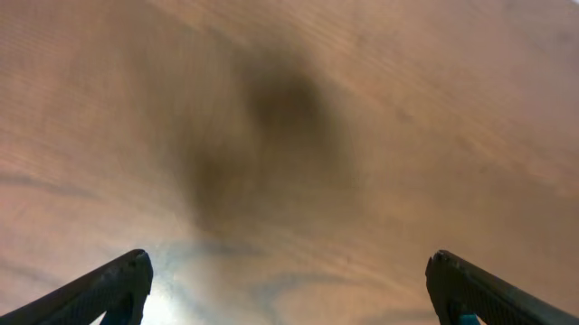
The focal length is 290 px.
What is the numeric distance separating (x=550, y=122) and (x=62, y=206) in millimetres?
570

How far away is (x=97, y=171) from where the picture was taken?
23.9cm

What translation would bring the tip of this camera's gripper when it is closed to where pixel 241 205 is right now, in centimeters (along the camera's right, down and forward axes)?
(-4.5, 0.4, 17.0)

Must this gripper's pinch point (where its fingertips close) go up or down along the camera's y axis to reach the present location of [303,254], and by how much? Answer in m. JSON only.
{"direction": "down", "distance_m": 0.051}

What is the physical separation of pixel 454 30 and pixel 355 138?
22.5 centimetres

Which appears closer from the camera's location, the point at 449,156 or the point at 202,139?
the point at 202,139

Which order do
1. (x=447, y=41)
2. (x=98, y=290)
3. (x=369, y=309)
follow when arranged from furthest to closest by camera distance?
(x=447, y=41), (x=369, y=309), (x=98, y=290)

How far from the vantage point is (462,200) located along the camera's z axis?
332 mm

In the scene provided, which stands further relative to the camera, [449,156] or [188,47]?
[449,156]

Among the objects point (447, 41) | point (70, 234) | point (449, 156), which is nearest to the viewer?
point (70, 234)

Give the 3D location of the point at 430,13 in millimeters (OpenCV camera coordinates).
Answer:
(181, -196, 381)

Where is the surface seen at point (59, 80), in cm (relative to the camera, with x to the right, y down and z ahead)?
(-19.7, -7.0, 24.6)

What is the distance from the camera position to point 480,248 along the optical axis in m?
0.326

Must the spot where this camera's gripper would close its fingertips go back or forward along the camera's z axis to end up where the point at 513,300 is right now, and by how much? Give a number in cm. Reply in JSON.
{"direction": "back", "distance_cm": 3.3}

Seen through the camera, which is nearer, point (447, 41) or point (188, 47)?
point (188, 47)

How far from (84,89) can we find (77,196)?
3.61 inches

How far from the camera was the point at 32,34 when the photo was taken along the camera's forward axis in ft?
0.811

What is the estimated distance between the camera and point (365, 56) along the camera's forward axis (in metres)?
0.339

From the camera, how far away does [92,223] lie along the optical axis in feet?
0.758

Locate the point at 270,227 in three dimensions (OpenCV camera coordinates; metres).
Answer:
(-0.019, 0.058, 0.268)

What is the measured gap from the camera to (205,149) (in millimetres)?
267

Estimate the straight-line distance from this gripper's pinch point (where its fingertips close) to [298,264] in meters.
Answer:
0.183

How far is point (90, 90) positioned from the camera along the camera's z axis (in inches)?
9.87

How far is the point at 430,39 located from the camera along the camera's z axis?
14.64 inches

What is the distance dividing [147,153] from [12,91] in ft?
0.372

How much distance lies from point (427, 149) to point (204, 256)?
262 mm

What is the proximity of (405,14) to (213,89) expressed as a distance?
0.868 ft
